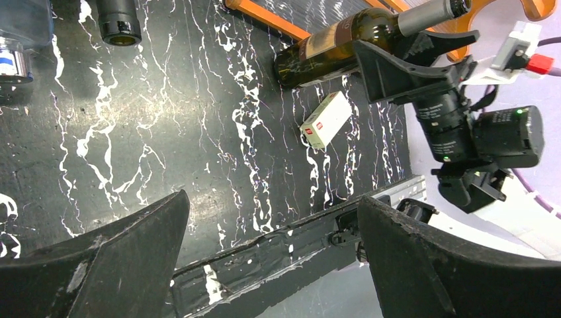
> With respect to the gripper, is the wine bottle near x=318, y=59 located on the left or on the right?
Right
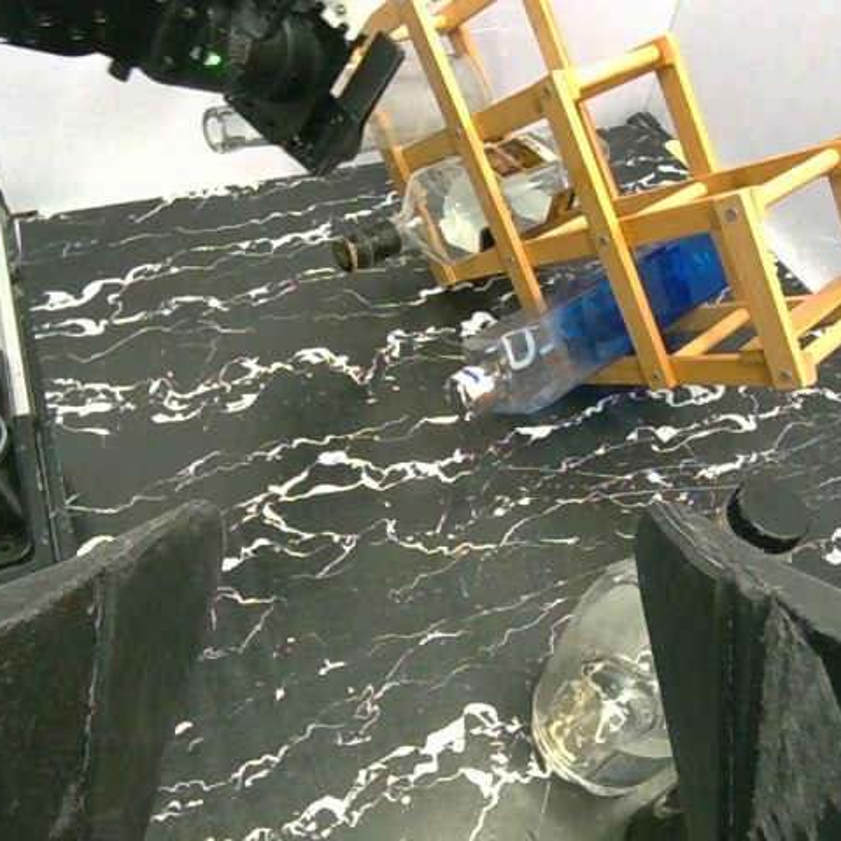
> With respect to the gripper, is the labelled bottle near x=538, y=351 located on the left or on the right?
Right
